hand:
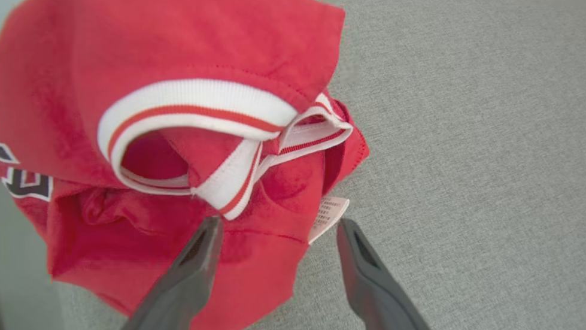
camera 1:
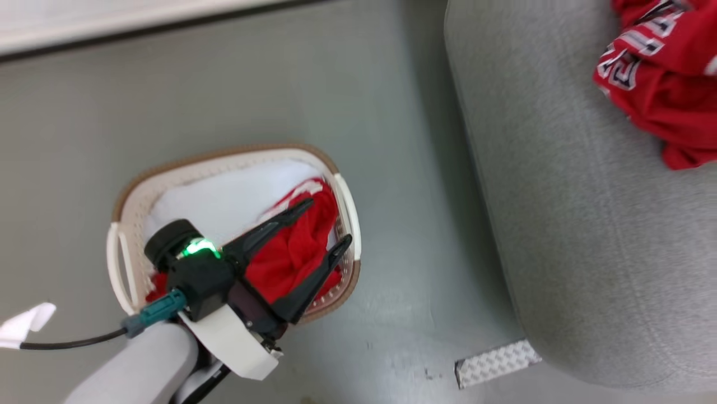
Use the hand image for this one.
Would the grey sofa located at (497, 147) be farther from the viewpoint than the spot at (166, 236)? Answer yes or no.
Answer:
Yes.
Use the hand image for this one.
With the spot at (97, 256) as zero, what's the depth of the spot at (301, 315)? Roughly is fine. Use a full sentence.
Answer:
Compared with the spot at (97, 256), the spot at (301, 315) is farther from the lens by 3cm.
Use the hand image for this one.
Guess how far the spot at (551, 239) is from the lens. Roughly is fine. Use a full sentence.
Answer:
The distance between the lens and the spot at (551, 239) is 19cm.
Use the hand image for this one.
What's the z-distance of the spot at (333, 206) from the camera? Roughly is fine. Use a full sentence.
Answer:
From where the picture was taken, the spot at (333, 206) is about 17cm away.
